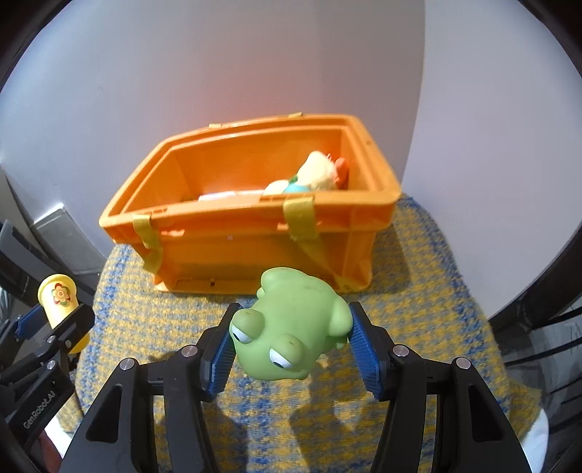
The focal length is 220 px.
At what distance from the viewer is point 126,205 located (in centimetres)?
20.9

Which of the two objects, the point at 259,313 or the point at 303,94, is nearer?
the point at 259,313

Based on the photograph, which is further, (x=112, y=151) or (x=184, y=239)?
(x=112, y=151)

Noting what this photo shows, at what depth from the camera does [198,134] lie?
0.294m

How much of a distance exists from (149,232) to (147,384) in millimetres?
156

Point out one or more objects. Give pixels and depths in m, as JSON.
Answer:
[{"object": "blue-and-yellow woven cloth", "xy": [418, 255], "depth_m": 0.294}, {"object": "green rubber frog", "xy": [291, 324], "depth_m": 0.089}, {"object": "orange crate", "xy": [255, 233], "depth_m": 0.184}]

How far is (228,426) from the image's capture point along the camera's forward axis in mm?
171

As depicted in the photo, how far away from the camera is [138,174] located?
0.232 meters

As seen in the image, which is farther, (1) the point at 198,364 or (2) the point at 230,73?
(2) the point at 230,73

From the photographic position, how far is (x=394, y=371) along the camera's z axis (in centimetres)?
6.7

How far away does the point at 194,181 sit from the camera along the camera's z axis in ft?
1.147

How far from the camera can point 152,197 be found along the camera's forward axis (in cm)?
25.7

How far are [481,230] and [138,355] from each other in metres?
0.501

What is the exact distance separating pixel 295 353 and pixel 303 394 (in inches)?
6.42

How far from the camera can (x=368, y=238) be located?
0.196 metres

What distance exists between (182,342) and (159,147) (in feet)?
0.940

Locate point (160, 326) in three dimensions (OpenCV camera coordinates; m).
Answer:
(-0.181, 0.112, 0.249)

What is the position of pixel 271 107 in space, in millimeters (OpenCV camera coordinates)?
(-38, -238, 337)
